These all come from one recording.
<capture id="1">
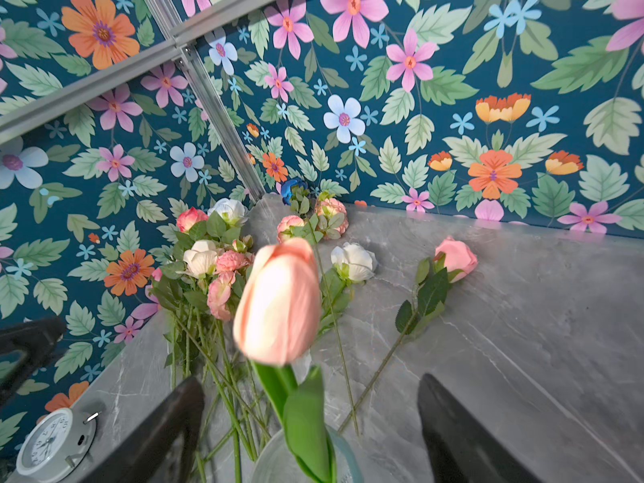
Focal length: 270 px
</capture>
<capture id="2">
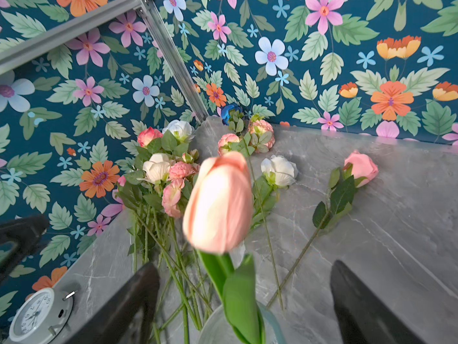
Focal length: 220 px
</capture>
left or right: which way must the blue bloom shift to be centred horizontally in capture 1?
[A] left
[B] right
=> [A]
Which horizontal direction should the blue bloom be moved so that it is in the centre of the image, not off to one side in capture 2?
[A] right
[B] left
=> [B]
